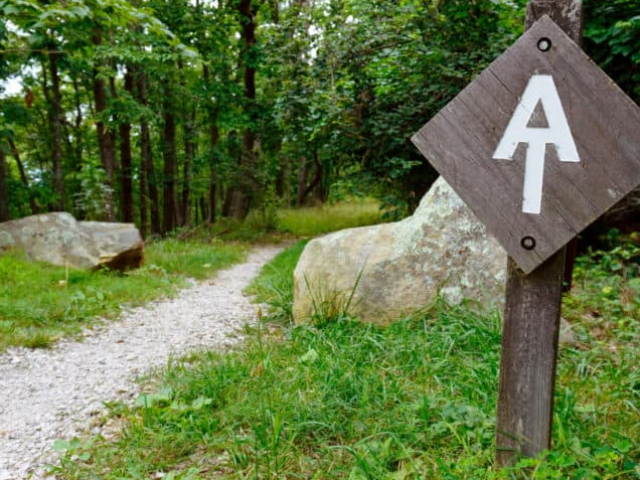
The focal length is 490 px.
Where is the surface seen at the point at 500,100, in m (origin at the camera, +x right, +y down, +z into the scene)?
(0.60, -0.47, 1.65)

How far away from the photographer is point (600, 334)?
378 cm

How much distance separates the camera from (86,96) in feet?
63.7

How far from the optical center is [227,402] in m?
2.86

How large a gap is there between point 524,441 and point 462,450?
1.75ft

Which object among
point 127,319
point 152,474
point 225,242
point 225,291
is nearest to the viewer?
point 152,474

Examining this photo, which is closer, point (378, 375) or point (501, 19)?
point (378, 375)

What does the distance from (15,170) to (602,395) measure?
25965 millimetres

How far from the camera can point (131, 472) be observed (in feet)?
6.85

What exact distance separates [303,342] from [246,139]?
1139 cm

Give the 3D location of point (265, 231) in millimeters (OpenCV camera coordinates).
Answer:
(-1568, -231, 14203)

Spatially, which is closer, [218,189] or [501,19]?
[501,19]

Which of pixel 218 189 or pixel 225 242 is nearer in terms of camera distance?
pixel 225 242

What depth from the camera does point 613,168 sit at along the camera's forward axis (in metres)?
1.51

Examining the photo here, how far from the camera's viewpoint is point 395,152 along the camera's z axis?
26.4 ft

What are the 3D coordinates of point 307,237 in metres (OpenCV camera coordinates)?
(-0.34, -0.06, 13.60)

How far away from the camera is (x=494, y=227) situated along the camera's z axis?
1.64m

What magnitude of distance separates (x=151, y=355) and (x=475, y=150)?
3460 millimetres

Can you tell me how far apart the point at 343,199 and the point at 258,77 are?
564 cm

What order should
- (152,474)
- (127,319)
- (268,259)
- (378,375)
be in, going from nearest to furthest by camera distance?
(152,474), (378,375), (127,319), (268,259)

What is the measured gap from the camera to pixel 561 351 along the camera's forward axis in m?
3.33

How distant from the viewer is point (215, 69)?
14.4m

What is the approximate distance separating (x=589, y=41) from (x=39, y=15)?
676cm
